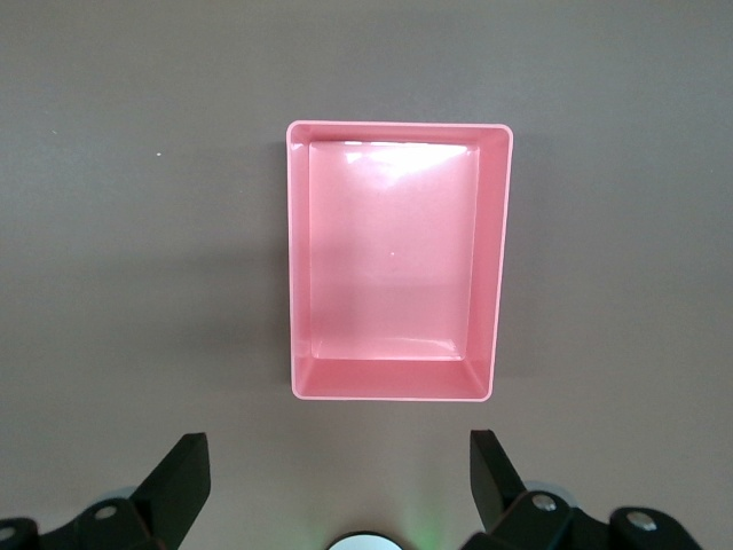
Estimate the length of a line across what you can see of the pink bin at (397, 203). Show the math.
Real size ≈ 24.3 cm
Edges: (290, 260), (500, 262)
Apparent size = sqrt((500 - 290)^2 + (262 - 260)^2) = 210 px
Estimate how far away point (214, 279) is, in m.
0.600
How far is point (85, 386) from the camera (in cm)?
63.6
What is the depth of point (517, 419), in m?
0.650
